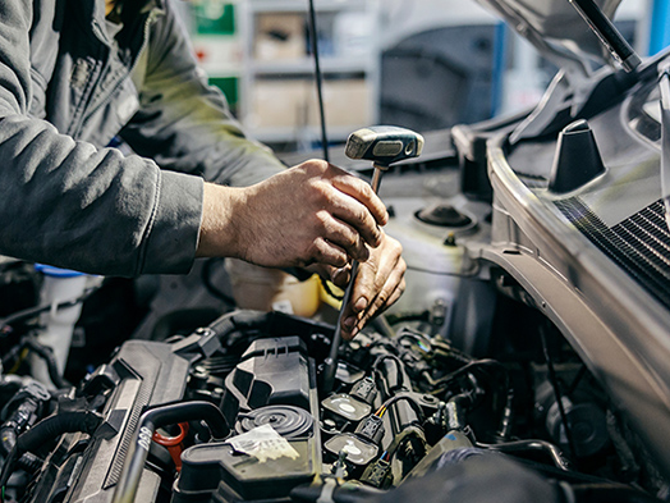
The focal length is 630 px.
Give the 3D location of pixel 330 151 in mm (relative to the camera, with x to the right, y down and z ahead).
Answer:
(-14, -315, 1993)

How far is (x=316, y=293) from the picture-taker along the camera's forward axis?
4.61 ft

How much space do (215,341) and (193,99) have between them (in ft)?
2.50

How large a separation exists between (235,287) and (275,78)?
3.57m

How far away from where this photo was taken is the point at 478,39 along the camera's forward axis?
14.4ft

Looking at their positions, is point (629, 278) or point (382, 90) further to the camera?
point (382, 90)

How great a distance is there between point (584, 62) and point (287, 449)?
3.57 feet

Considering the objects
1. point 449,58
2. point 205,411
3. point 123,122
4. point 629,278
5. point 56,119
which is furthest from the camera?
point 449,58

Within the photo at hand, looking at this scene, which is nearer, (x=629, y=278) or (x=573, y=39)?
(x=629, y=278)

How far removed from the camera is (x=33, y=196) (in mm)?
761

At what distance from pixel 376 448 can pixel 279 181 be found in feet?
1.20

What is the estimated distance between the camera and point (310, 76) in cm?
468

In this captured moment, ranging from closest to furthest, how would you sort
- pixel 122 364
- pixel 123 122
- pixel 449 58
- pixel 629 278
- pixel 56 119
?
pixel 629 278, pixel 122 364, pixel 56 119, pixel 123 122, pixel 449 58

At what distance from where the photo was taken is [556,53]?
1.38 metres

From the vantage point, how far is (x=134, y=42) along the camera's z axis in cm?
129

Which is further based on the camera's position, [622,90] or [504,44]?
[504,44]

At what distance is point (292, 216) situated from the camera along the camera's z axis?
0.84 metres

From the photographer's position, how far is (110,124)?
4.43 ft

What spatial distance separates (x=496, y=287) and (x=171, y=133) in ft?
2.78

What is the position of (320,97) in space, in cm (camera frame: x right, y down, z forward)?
(-3, -30, 123)

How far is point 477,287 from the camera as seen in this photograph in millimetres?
1201

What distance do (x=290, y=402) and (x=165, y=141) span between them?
929 mm

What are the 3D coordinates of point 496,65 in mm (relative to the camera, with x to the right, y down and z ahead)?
(1145, -1314, 4493)
